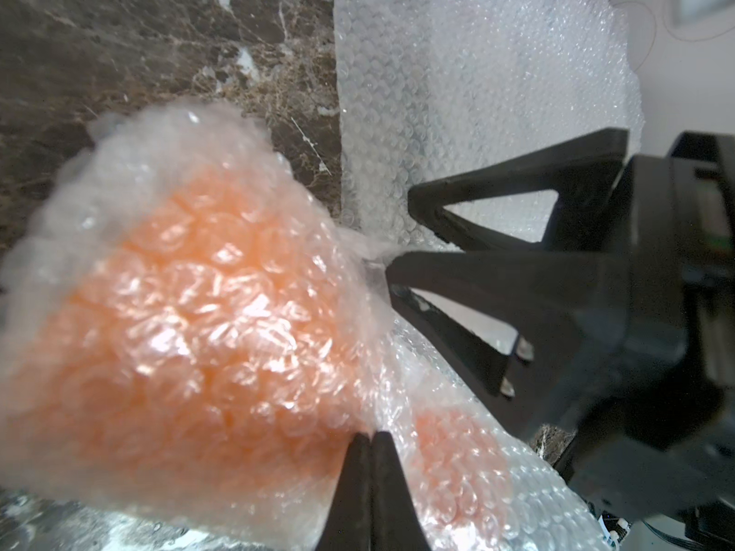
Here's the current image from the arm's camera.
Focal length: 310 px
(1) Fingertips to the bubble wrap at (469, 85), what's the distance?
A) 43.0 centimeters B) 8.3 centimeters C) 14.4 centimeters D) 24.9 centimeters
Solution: D) 24.9 centimeters
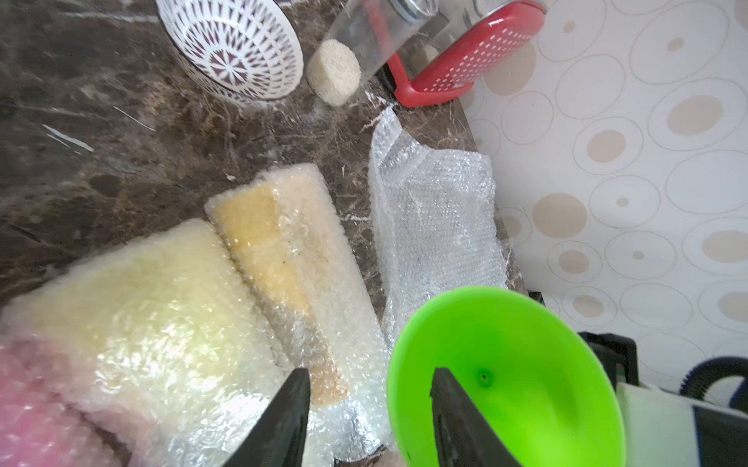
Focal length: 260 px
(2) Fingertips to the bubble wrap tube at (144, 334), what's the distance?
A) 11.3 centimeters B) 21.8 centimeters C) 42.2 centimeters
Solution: A) 11.3 centimeters
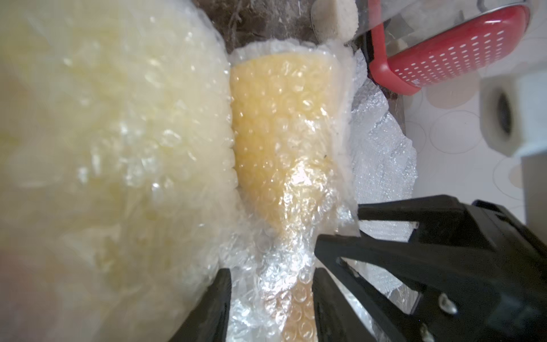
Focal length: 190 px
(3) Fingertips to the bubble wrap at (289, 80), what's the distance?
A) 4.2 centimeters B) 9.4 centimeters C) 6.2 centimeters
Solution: B) 9.4 centimeters
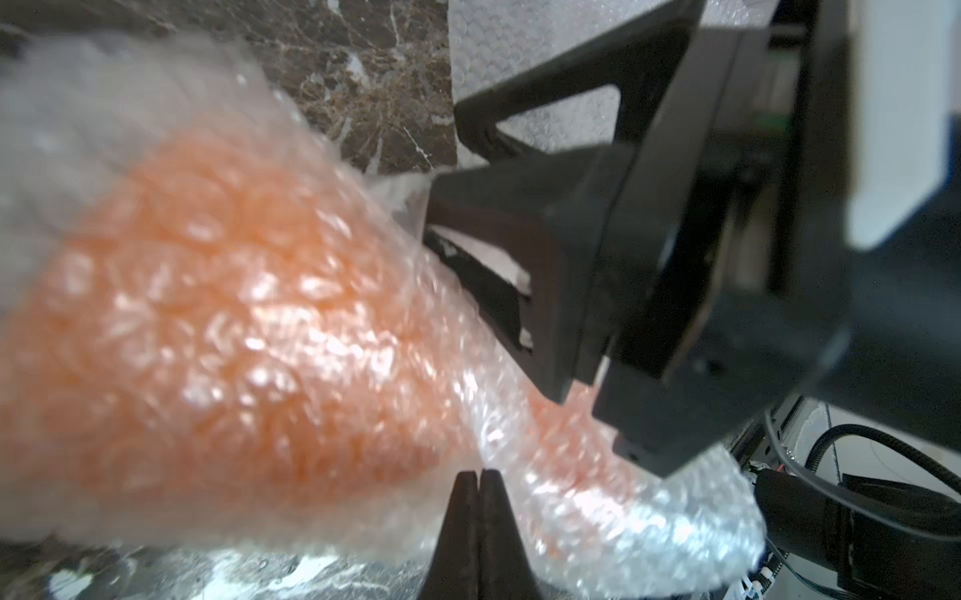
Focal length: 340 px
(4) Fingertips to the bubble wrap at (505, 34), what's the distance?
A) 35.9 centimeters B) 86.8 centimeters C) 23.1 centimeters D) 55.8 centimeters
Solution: C) 23.1 centimeters
